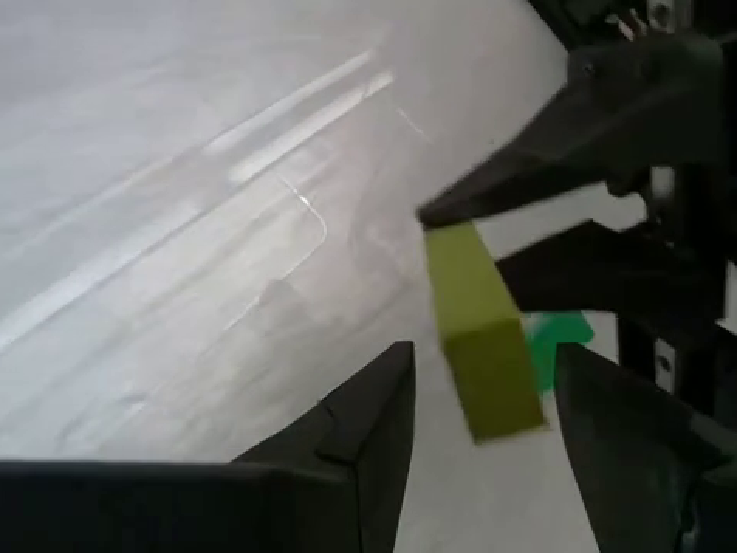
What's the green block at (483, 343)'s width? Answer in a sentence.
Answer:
To fit around the green block at (483, 343), the fingers should spread 0.6in.
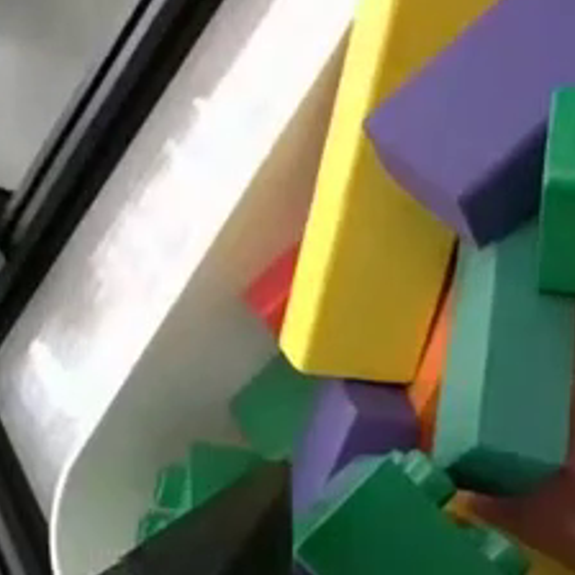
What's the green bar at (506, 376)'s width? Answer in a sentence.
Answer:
To fit around the green bar at (506, 376), the fingers should spread 0.8in.
